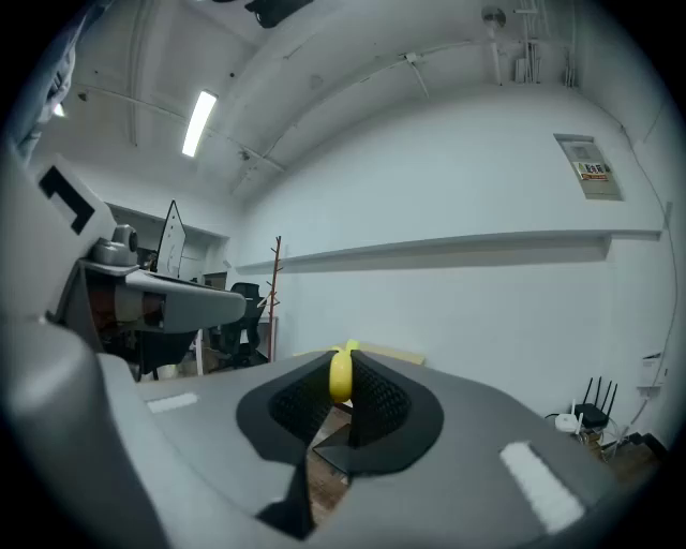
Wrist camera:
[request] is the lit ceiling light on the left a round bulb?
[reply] No, it's a long, straight light fixture.
[request] Depth comparison between the point at (343, 248) and the point at (225, 213): which is farther?
[reply] the point at (225, 213)
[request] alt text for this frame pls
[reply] Fisheye wrist view of a gripper in a white-walled room
[request] Range to the point at (339, 373)? I need it in feet.
[reply] about 0.3 ft
[request] Which of the point at (217, 232) and the point at (359, 148) is at the front, depth-wise?
[reply] the point at (359, 148)
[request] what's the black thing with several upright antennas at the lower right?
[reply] It looks like a Wi-Fi router.
